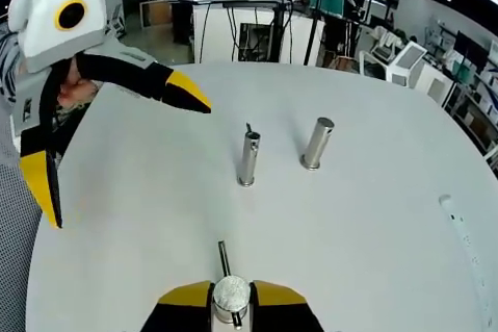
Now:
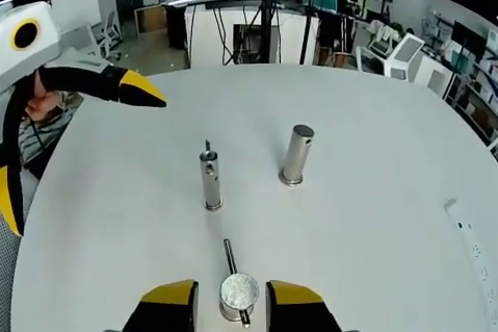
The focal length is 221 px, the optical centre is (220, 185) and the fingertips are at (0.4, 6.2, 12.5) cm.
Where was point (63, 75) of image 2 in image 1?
[103, 65]
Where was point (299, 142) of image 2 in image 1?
[322, 131]
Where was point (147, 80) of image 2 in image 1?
[192, 82]
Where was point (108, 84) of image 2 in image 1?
[152, 82]
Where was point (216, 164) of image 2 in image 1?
[258, 143]
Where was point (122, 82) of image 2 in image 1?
[168, 82]
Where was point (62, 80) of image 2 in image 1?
[102, 70]
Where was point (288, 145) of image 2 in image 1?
[311, 134]
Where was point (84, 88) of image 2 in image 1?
[124, 82]
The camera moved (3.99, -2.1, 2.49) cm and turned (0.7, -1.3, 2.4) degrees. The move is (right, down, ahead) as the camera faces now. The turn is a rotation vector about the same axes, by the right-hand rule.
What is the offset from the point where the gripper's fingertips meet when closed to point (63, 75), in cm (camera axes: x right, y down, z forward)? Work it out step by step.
Same point in image 1: (103, 65)
Lens distortion: too large to triangulate
Depth ≈ 14.8 cm
Right of the camera ≈ -14.6 cm
Down from the camera ≈ -10.3 cm
Offset = (right, down, depth) − fingertips = (-14.6, -10.3, 14.8) − (0.4, 6.2, 12.5) = (-15.0, -16.5, 2.3) cm
Between the fingers? no
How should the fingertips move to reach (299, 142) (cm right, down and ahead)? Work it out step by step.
Same point in image 1: (322, 131)
Lens distortion: too large to triangulate
Depth ≈ 18.5 cm
Right of the camera ≈ 7.1 cm
Down from the camera ≈ -3.8 cm
Offset = (right, down, depth) − fingertips = (7.1, -3.8, 18.5) − (0.4, 6.2, 12.5) = (6.7, -10.0, 6.0) cm
Between the fingers? no
